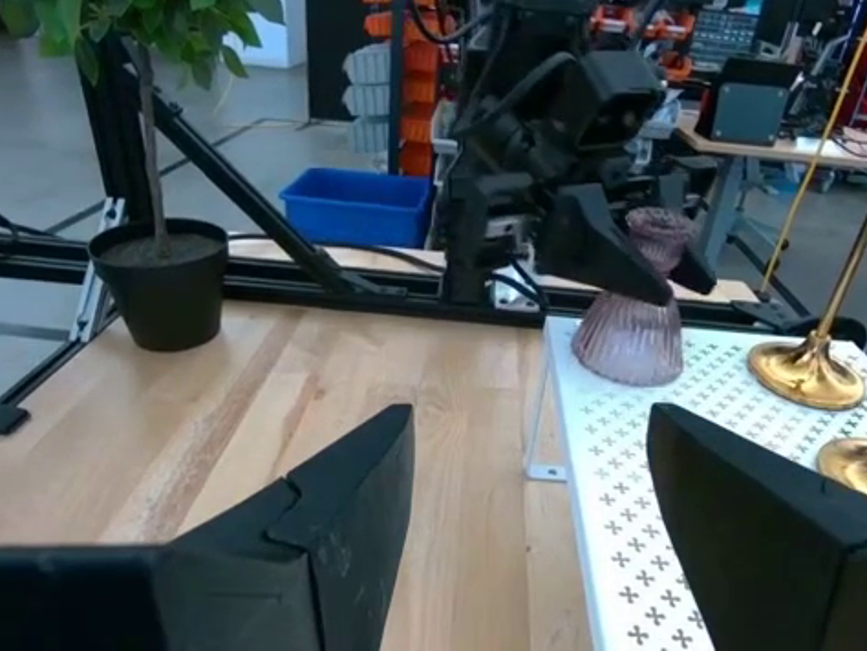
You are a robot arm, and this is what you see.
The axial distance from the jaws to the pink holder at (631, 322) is two hundred twenty-three millimetres.
